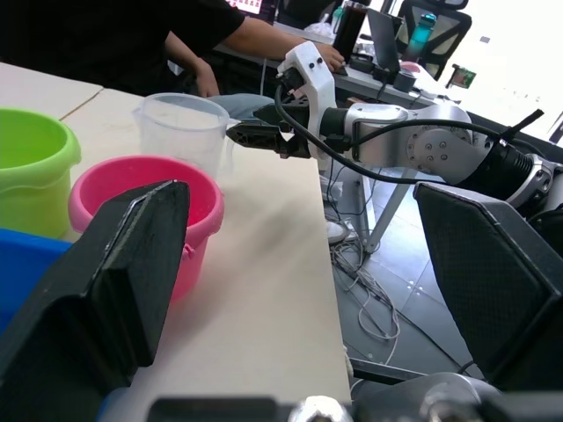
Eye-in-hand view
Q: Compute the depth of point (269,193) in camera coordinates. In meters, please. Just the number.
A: 0.468
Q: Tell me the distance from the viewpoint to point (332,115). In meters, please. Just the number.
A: 0.344
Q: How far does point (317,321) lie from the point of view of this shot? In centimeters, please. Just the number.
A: 31.7
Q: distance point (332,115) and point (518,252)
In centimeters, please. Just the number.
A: 30.1
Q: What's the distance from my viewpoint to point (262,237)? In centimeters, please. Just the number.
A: 39.5
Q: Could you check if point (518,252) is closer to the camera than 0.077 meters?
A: Yes
